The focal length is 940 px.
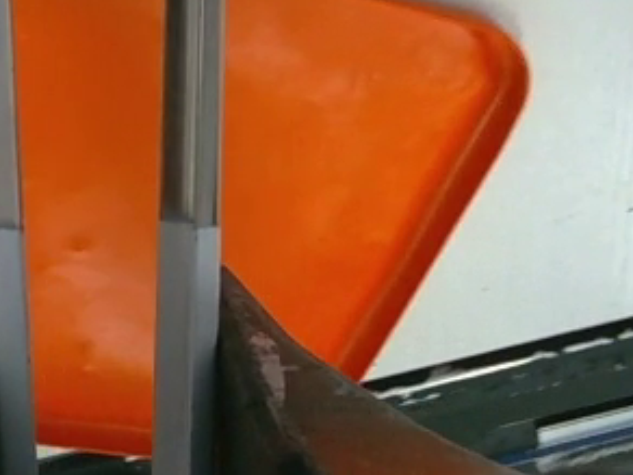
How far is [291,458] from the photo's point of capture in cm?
7.7

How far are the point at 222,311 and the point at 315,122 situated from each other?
0.514 ft

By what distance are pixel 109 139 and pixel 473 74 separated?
0.342ft

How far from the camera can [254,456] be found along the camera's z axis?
0.09 m

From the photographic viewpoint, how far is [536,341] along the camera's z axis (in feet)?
1.22

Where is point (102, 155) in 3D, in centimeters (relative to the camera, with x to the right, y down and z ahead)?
(-6.0, -2.3, 25.7)

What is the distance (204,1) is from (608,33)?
0.664 ft

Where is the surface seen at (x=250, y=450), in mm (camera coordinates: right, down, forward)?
(-7, 20, 90)

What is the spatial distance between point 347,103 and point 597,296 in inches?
5.60

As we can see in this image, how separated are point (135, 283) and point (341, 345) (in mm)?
83

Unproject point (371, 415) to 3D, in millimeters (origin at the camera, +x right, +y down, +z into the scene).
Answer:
(4, 16, 92)

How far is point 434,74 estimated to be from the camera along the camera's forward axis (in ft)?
0.89

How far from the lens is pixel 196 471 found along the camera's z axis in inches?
4.35

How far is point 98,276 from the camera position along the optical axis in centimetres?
28.6

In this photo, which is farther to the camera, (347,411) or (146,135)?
(146,135)

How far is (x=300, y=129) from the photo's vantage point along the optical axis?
269 mm

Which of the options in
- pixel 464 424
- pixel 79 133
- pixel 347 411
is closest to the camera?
pixel 347 411

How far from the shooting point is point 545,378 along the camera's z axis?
0.39 meters

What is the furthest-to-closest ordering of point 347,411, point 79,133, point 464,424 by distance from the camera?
point 464,424 > point 79,133 > point 347,411

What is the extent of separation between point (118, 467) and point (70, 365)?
7.0 centimetres

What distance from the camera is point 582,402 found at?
0.40 meters
